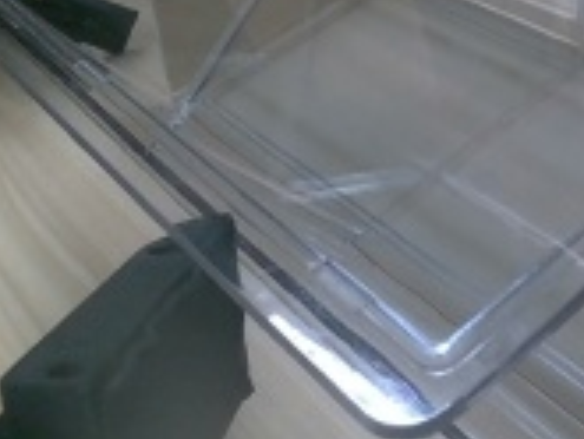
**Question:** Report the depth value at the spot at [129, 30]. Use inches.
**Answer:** 14.7 in, roughly.

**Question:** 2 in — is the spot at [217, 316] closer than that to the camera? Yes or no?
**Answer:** no

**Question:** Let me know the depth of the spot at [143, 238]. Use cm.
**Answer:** It's about 29.3 cm away.

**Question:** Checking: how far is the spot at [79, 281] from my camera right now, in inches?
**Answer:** 11.3 in.

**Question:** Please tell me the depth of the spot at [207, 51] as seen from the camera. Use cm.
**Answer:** I'd say 31.9 cm.

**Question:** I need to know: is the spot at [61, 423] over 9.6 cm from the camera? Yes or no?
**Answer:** no

